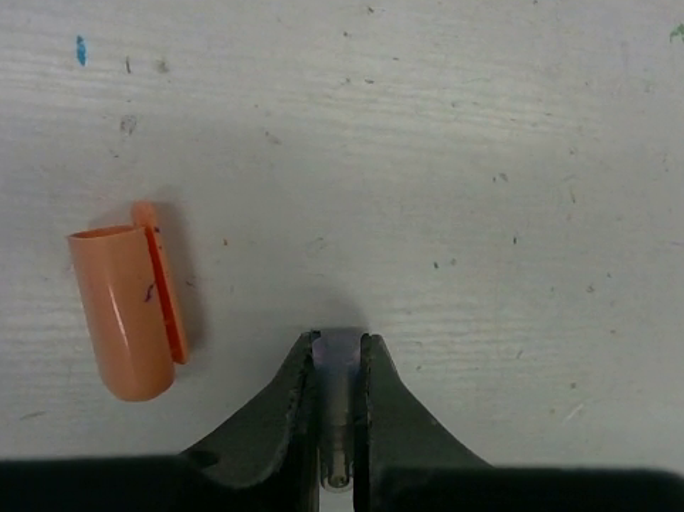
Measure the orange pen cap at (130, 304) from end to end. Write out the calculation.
Actual size ≈ 3.9 cm
Endpoints: (112, 227), (153, 396)
Apparent size = √((153 - 112)² + (396 - 227)²) = 174 px
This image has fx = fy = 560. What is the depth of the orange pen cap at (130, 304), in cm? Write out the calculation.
Depth = focal length · actual size / apparent size = 560 · 3.9 / 174 = 12.6 cm
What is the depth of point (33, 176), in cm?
13.1
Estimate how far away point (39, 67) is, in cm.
12.7
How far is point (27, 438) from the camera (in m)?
0.14
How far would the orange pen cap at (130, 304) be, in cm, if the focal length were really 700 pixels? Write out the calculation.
Depth = focal length · actual size / apparent size = 700 · 3.9 / 174 = 15.7 cm
